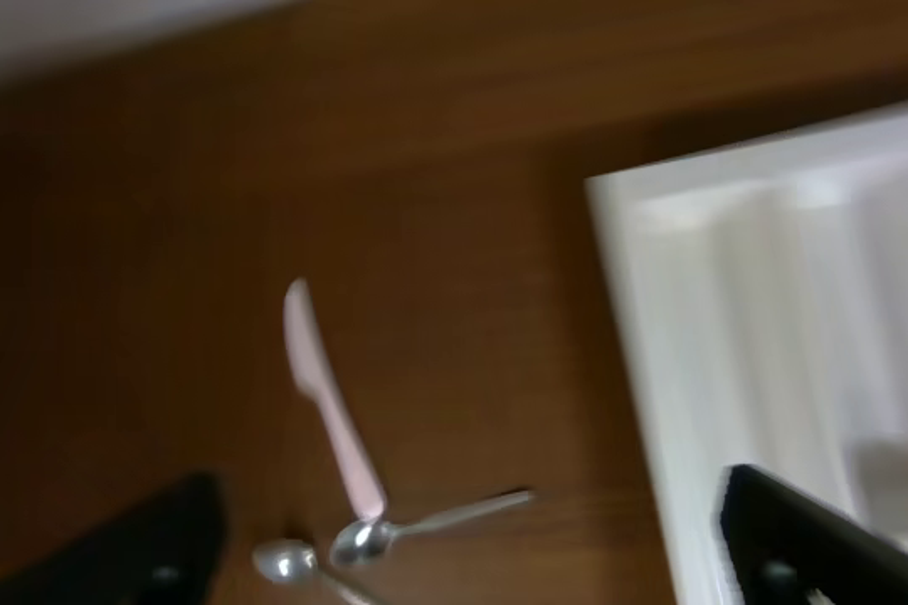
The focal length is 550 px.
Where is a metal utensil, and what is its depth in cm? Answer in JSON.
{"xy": [311, 370], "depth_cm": 39.1}
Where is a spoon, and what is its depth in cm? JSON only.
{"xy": [367, 536], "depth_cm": 37.5}
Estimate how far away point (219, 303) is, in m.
0.410
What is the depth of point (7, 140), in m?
0.458
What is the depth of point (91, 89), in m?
0.445
